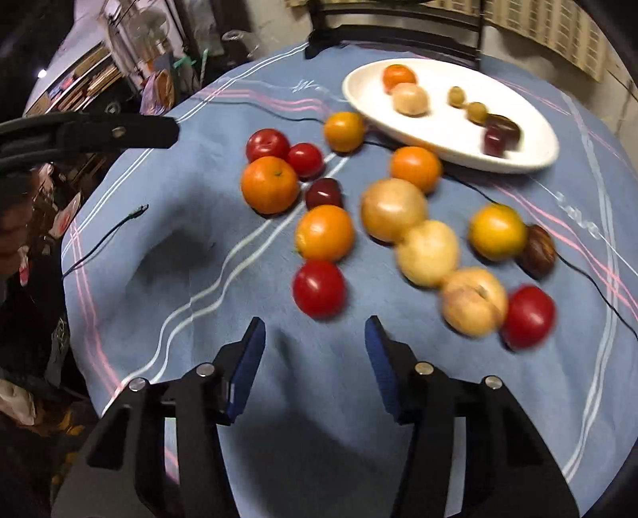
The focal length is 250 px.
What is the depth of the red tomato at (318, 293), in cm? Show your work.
Actual span ≈ 3.4 cm
Opposite edges: (317, 320), (321, 260)
Span in the image = √((321 - 317)² + (320 - 260)²) = 60 px
Depth = focal length · actual span / span in the image = 250 · 3.4 / 60 = 14.2 cm
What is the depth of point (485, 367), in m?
0.11
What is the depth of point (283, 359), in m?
0.13
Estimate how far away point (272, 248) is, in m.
0.17
